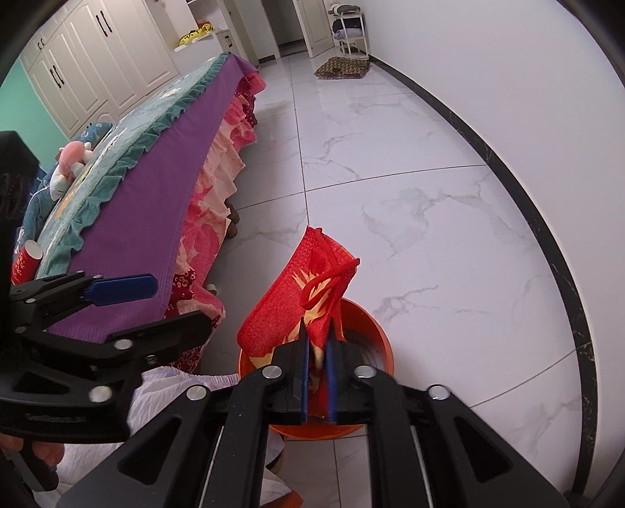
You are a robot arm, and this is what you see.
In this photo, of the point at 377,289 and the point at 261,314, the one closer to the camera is the point at 261,314.
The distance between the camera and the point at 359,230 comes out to 0.727 meters.
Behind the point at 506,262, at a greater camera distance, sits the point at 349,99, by 0.652 meters.
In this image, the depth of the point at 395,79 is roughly 1.303 meters.
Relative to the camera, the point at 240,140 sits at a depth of 0.834 meters.
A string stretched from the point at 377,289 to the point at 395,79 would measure 1.633 meters.
